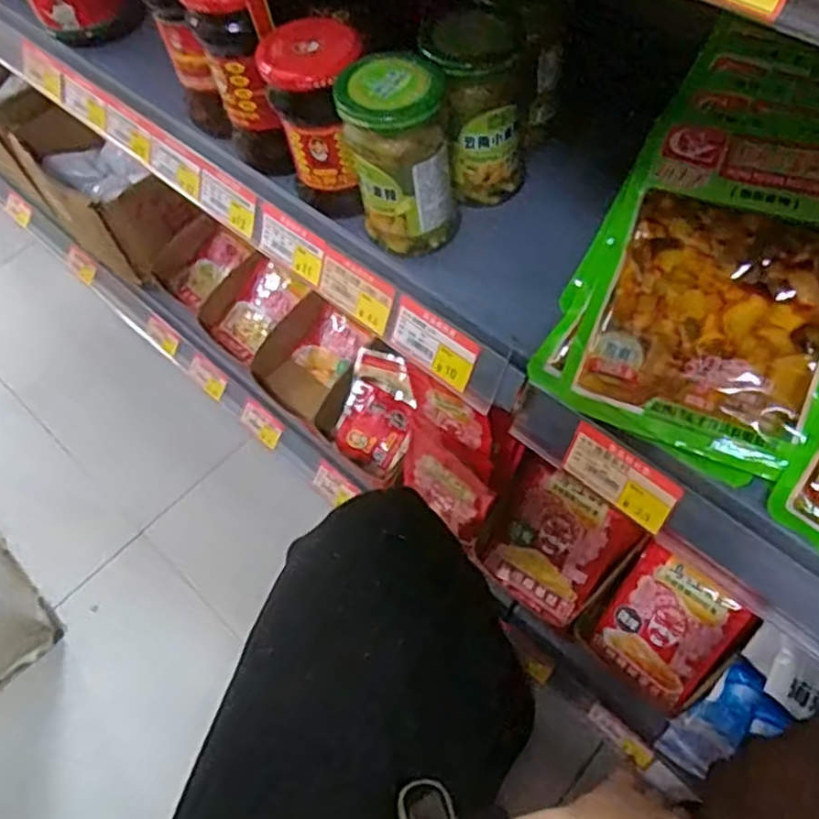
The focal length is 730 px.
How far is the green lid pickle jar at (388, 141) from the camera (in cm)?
45.5
